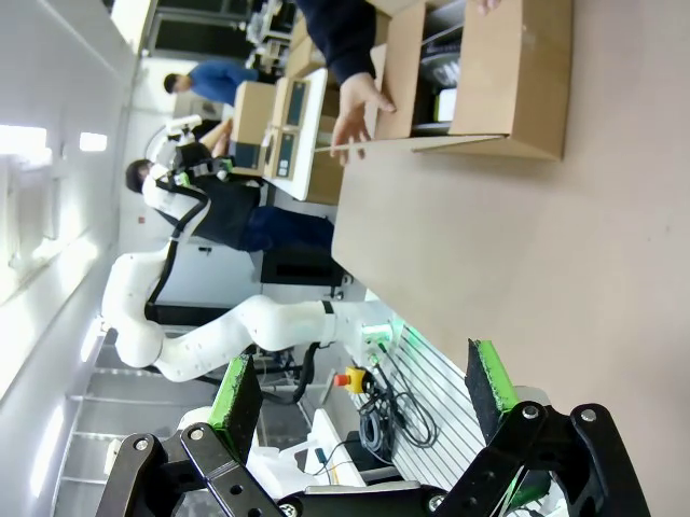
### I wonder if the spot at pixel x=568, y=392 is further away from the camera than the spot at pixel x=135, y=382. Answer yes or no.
no

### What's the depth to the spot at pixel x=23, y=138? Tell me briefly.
Approximately 213 cm.

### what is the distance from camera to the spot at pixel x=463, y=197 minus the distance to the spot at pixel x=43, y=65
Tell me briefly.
My estimate is -152 cm.

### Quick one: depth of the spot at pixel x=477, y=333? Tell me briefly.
It's about 57 cm away.

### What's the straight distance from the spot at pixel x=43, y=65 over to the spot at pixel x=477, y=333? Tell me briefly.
Roughly 349 cm.

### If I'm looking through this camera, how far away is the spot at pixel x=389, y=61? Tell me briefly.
Around 64 cm.

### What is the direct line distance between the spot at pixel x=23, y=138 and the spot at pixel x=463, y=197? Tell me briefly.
About 316 cm.

